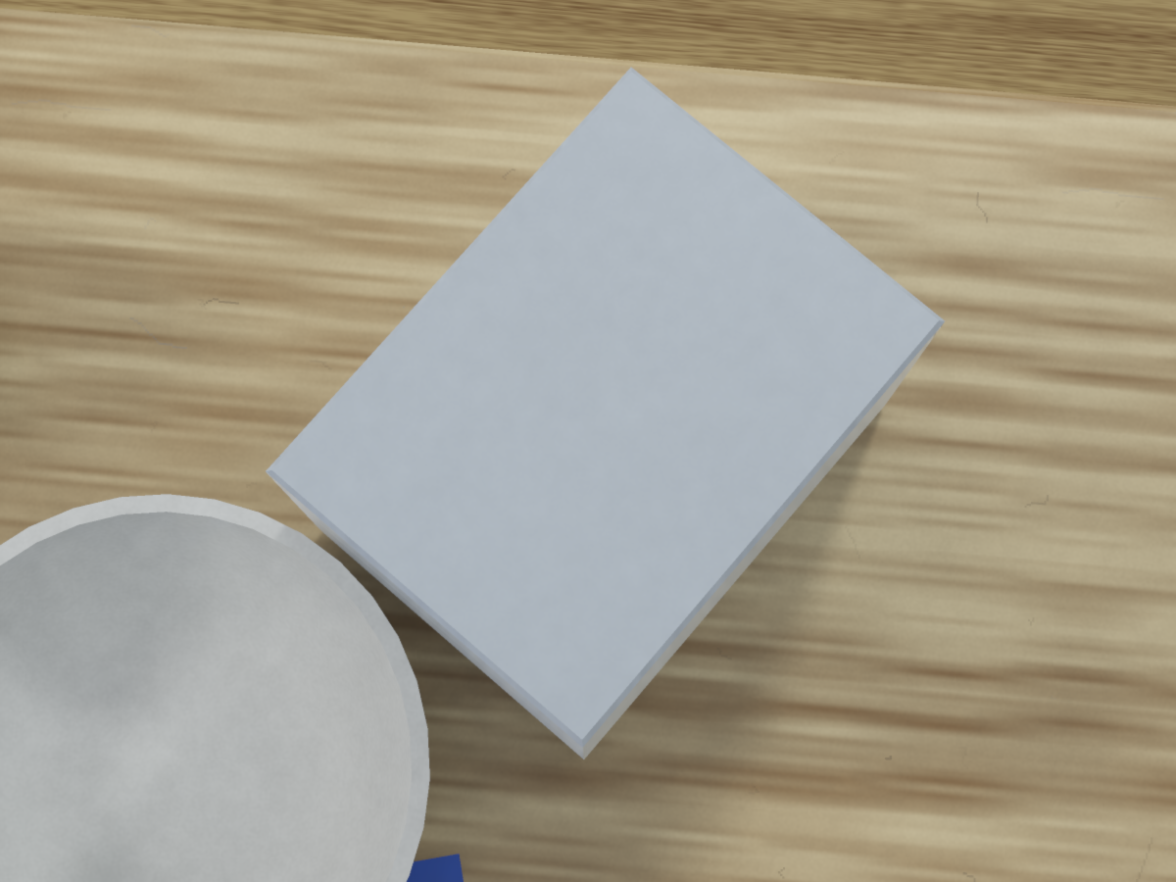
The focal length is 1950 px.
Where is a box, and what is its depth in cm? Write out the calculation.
Location: (606, 410)
Endpoints: (422, 617), (786, 193)
Apparent size = √((786 - 422)² + (617 - 193)²) = 559 px
Physical size ≈ 8.7 cm
Depth = focal length × physical size / apparent size = 1950 × 8.7 / 559 = 30.3 cm
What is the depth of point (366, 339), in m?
0.37
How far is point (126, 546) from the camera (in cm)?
34.1
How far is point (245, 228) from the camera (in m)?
0.37
